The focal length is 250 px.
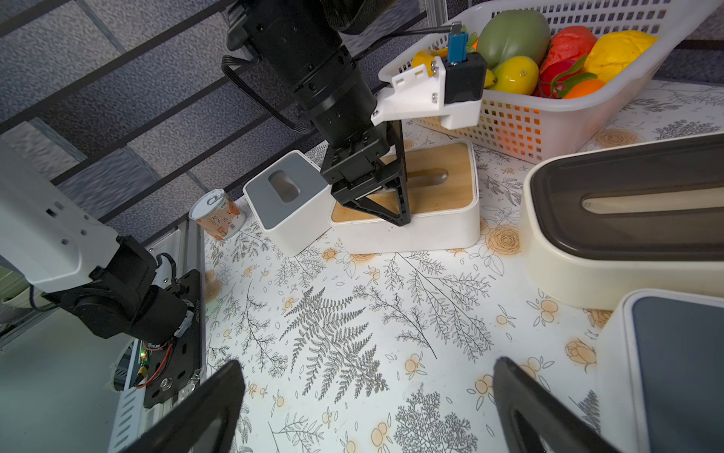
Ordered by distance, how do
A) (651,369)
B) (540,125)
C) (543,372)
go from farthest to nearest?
(540,125)
(543,372)
(651,369)

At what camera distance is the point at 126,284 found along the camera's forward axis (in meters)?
0.30

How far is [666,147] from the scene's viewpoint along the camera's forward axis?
8.22 inches

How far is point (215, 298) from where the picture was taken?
40.1 cm

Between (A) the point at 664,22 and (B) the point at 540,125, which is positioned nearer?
(B) the point at 540,125

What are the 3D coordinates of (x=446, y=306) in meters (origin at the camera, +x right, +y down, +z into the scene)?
(0.084, 0.075, 0.263)

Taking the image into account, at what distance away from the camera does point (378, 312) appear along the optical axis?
0.29 m

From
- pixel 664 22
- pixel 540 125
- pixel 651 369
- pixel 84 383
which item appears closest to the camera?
pixel 651 369

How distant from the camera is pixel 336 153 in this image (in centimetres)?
23.8

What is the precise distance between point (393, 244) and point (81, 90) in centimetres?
58.4

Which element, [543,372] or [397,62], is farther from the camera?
[397,62]

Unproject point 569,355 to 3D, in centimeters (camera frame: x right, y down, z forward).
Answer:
(16.4, 9.5, 20.3)

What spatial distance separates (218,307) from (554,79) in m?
0.56

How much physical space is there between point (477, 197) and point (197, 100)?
566 millimetres

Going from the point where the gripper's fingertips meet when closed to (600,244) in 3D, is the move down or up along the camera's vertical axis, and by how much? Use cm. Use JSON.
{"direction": "up", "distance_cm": 4.0}

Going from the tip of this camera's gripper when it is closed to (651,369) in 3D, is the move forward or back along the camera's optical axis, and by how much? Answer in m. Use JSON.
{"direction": "forward", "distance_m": 0.046}

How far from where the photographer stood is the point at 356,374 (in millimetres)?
254

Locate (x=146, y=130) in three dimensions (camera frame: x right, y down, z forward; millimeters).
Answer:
(-436, -182, 500)

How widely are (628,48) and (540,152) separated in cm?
15.1

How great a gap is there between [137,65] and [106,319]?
1.363 feet

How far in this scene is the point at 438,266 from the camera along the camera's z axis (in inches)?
11.66

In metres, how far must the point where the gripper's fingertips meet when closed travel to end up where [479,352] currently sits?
0.17

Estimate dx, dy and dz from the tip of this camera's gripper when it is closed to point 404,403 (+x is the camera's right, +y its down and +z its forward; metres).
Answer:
(0.033, 0.093, 0.128)

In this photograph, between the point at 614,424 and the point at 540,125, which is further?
the point at 540,125

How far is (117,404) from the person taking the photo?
0.34 metres

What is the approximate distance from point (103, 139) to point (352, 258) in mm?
532

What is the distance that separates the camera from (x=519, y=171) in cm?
34.0
